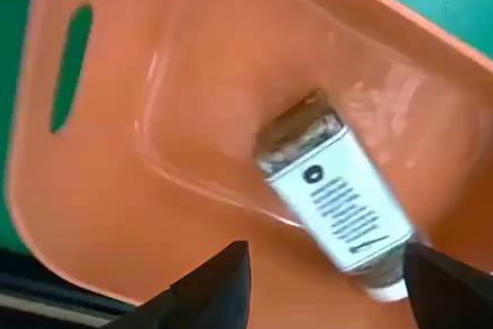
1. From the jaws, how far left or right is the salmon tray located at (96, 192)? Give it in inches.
3.9 inches left
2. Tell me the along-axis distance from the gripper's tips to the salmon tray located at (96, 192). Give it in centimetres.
around 5.6 centimetres
